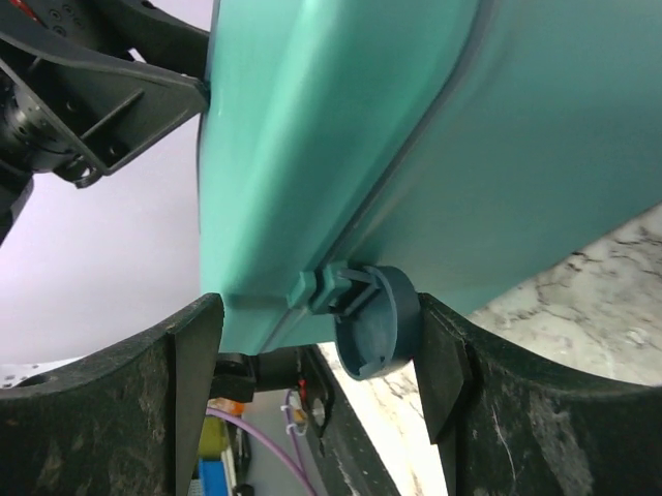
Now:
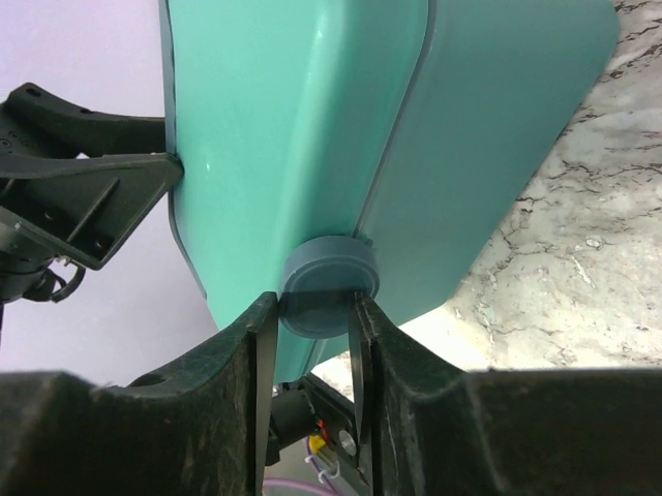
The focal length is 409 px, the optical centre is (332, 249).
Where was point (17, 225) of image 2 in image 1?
[38, 103]
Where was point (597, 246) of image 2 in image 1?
[639, 343]
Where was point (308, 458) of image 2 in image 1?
[284, 407]
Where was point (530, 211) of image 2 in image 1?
[577, 269]
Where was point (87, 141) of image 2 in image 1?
[140, 36]
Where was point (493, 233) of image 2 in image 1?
[529, 278]
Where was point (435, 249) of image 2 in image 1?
[445, 275]
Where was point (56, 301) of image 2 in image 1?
[78, 187]
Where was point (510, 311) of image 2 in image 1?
hidden
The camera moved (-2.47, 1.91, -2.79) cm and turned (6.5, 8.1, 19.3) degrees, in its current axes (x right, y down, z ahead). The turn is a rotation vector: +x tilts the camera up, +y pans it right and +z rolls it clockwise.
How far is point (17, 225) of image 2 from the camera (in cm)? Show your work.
Match in image 1: (38, 103)
Lens distortion: small
Corrected for the turn = (38, 103) rotated by (-6.5, -8.1, -19.3) degrees = (-81, 263)
Parallax in x = -81 - 17 = -98 px
Pixels from centre = -81 - 332 = -413 px
Depth = (focal length * move right - pixels from centre * move ahead) / parallax = (409 * (-2.47) - (-413) * (-2.79)) / (-98) = (-1010.23 - 1152.27) / (-98) = -2162.5 / (-98) = 22.1 cm
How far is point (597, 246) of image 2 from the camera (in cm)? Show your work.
Match in image 1: (639, 343)
Lens distortion: small
Corrected for the turn = (639, 343) rotated by (-6.5, -8.1, -19.3) degrees = (581, 290)
Parallax in y = 290 - 246 = 44 px
Pixels from centre = 290 - 249 = 41 px
Depth = (focal length * move down - pixels from centre * move ahead) / parallax = (409 * 1.91 - 41 * (-2.79)) / 44 = (781.19 - (-114.39)) / 44 = 895.58 / 44 = 20.4 cm
